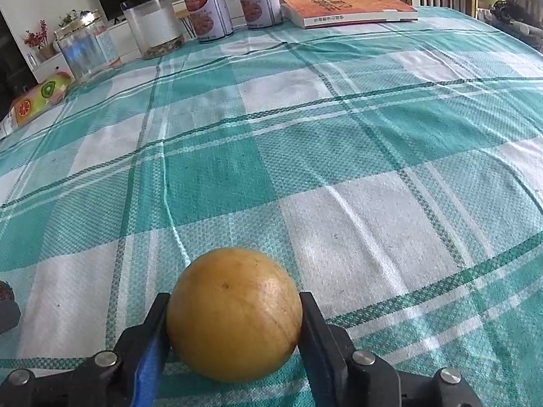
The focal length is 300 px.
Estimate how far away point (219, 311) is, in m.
0.09
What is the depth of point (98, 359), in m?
0.07
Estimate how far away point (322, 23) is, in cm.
36.3
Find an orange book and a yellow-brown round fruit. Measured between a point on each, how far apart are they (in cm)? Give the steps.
Orange book: pixel (308, 11), depth ~ 37.1 cm
Yellow-brown round fruit: pixel (234, 307), depth ~ 8.5 cm
Difference across the image ~ 36.5 cm
Depth difference = 37.1 - 8.5 = 28.6 cm
Straight-line distance = sqrt(difference across the image**2 + depth difference**2) = sqrt(36.5**2 + 28.6**2) = 46.4 cm
